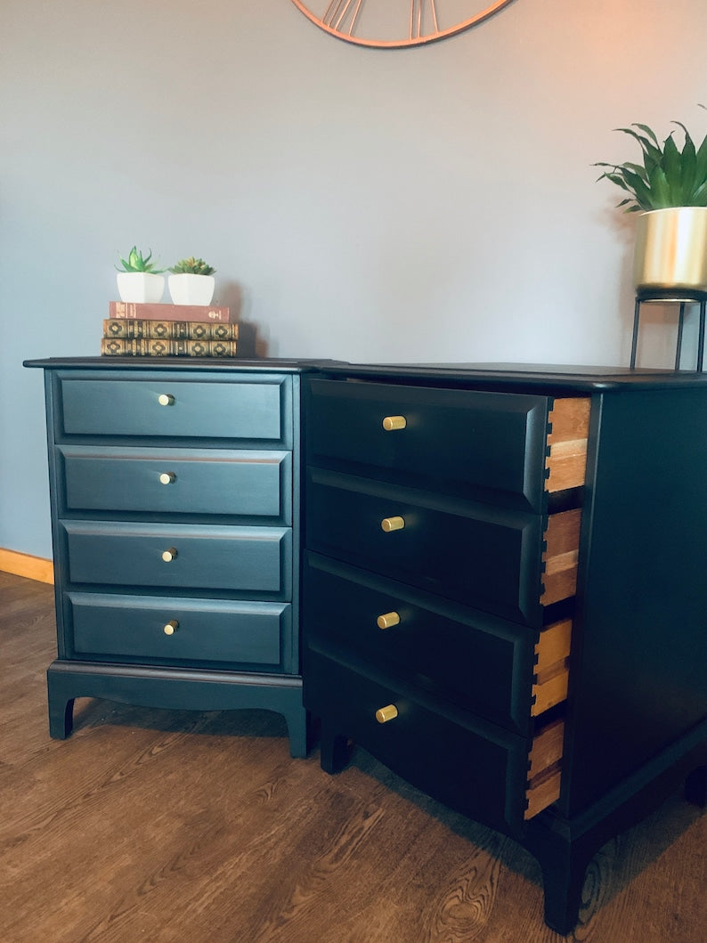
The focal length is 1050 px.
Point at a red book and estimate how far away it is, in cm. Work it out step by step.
Pixel: (169, 311)
Endpoints: (109, 309), (230, 314)
Span in the image = √((230 − 109)² + (314 − 309)²) = 121 px
True span ≈ 24.7 cm
Distance = focal length × true span ÷ span in the image = 1050 × 24.7 ÷ 121 = 214.3 cm
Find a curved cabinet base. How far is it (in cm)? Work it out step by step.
Pixel: (174, 693)
Endpoints: (47, 684), (300, 701)
Span in the image = √((300 − 47)² + (701 − 684)²) = 254 px
True span ≈ 47.9 cm
Distance = focal length × true span ÷ span in the image = 1050 × 47.9 ÷ 254 = 198.0 cm
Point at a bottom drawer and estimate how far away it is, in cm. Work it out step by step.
Pixel: (181, 630)
Endpoints: (66, 621), (292, 639)
Span in the image = √((292 − 66)² + (639 − 621)²) = 227 px
True span ≈ 42.7 cm
Distance = focal length × true span ÷ span in the image = 1050 × 42.7 ÷ 227 = 197.5 cm
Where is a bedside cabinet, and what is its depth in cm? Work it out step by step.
Pixel: (176, 537)
Endpoints: (159, 361), (190, 706)
Span in the image = √((190 − 159)² + (706 − 361)²) = 346 px
True span ≈ 64.5 cm
Distance = focal length × true span ÷ span in the image = 1050 × 64.5 ÷ 346 = 195.7 cm
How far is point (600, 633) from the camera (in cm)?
155.6
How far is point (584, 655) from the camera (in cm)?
154.3
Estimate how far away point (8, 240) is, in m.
2.832
